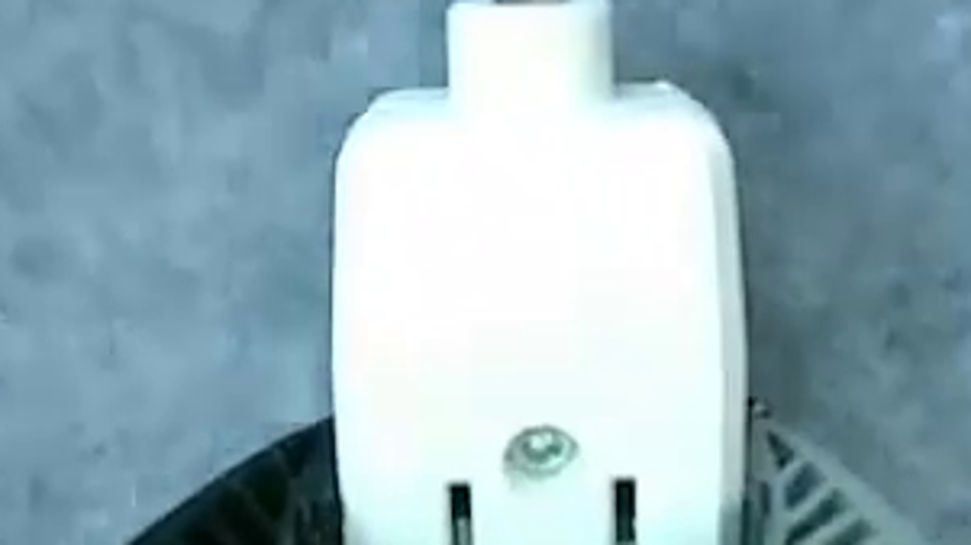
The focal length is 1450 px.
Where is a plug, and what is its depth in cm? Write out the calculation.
Location: (540, 253)
Endpoints: (333, 370), (743, 370)
Span in pixels = 743 - 333 = 410 px
Real span: about 3.1 cm
Distance from the camera = focal length * real span / span in pixels = 1450 * 3.1 / 410 = 11.0 cm
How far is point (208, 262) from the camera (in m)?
0.130
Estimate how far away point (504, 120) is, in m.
0.105
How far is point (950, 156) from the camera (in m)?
0.122
